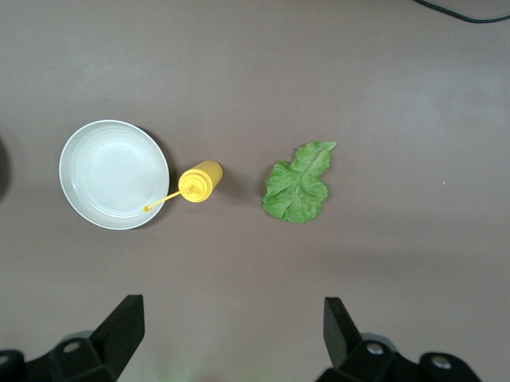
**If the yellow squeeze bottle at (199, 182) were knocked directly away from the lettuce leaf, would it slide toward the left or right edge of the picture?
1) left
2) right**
1

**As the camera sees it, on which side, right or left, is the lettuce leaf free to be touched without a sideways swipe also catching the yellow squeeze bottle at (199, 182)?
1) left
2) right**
2

